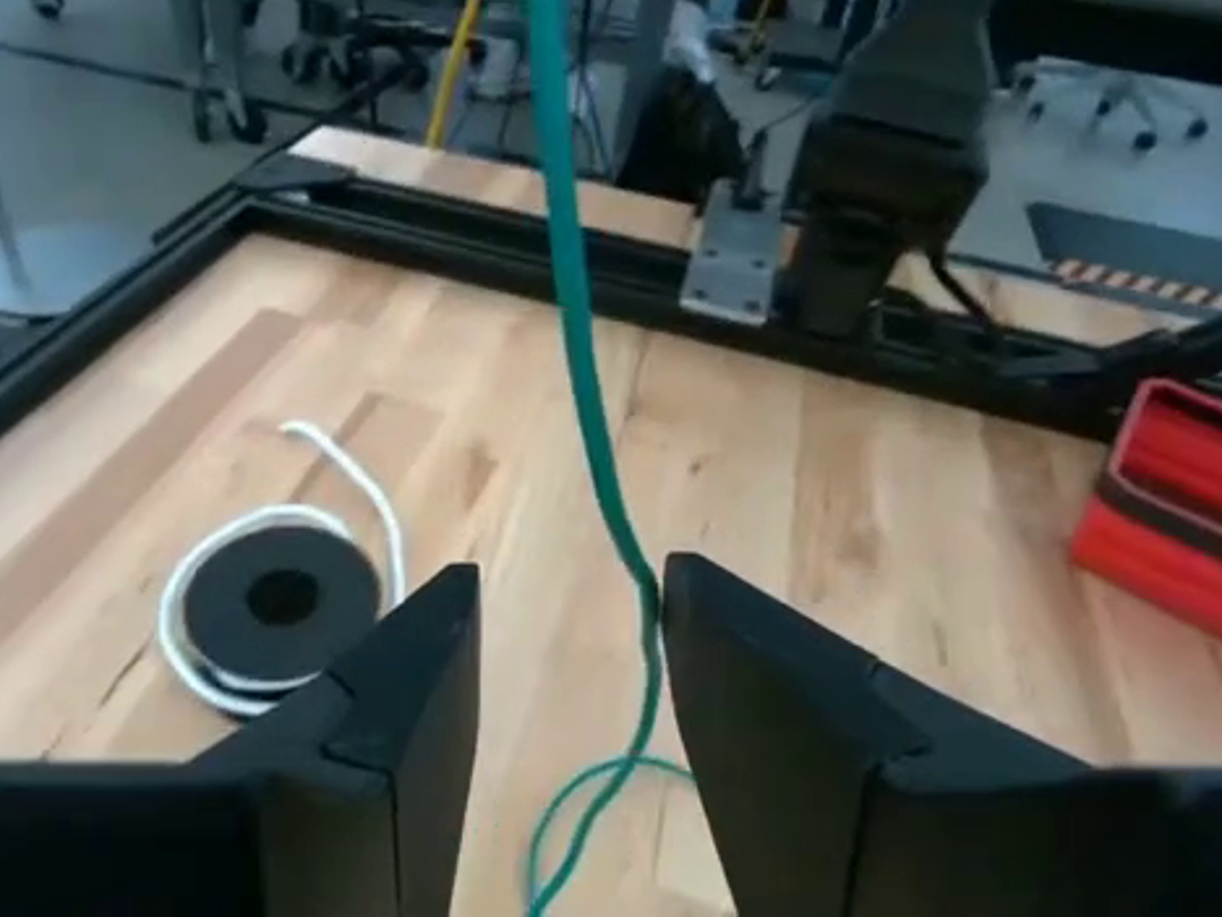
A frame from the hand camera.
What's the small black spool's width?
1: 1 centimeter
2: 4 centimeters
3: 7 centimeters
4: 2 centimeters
3
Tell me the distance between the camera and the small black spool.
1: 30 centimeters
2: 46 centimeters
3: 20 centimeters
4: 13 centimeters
1
